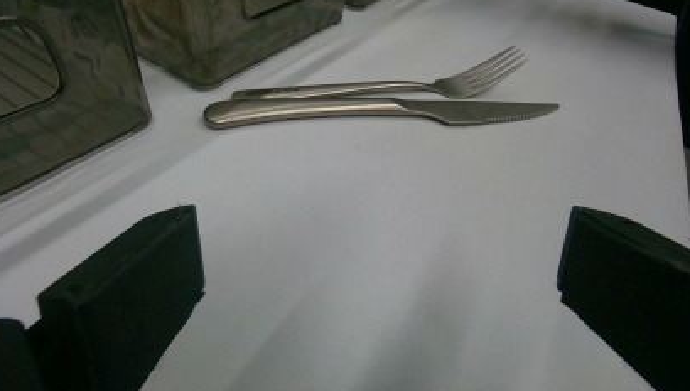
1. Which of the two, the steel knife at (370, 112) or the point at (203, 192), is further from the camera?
The steel knife at (370, 112).
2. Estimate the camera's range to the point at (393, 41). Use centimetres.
~28.8 cm.
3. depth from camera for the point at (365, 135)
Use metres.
~0.206 m.
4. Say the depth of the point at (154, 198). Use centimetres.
~15.8 cm.
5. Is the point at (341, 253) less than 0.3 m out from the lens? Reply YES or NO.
YES.
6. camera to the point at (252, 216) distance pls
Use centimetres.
~15.9 cm.
